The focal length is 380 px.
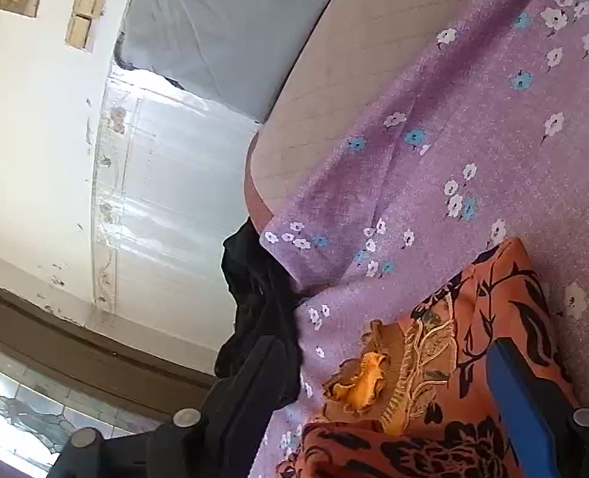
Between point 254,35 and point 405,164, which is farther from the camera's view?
point 254,35

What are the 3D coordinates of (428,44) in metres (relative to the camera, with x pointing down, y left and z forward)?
(-0.208, -0.133, 0.349)

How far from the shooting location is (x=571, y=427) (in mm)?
60

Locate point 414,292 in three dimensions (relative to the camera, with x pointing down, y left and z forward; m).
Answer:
(0.054, -0.118, 0.363)

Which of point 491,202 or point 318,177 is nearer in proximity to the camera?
point 491,202

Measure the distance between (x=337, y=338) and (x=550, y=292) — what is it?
317 millimetres

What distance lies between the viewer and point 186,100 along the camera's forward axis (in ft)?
2.494

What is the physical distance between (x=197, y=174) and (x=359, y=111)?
542 millimetres

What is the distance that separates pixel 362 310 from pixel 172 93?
0.608m

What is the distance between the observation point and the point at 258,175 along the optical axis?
0.613m

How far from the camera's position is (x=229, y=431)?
0.078 meters

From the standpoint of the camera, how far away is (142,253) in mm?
1077

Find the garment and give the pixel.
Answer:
[436, 460]

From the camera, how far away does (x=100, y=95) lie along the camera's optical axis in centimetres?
77.1

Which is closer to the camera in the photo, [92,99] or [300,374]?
[300,374]

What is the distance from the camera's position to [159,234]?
1.020 meters

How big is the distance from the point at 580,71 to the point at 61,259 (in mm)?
1405

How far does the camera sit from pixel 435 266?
34.3 centimetres
